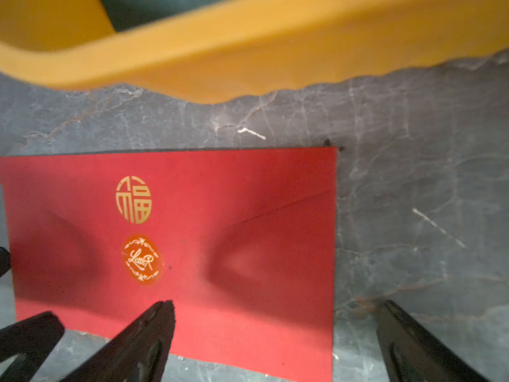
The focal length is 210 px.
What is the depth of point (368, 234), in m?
0.095
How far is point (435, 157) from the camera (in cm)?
8.6
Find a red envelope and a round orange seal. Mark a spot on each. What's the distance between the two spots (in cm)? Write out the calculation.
Red envelope: at (207, 229), depth ≈ 11.3 cm
Round orange seal: at (142, 256), depth ≈ 12.5 cm
Gap across the image ≈ 4.6 cm
Depth gap = 12.5 − 11.3 = 1.2 cm
Straight-line distance = √(gap across the image² + depth gap²) = √(4.6² + 1.2²) = 4.8 cm
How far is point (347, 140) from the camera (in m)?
0.093
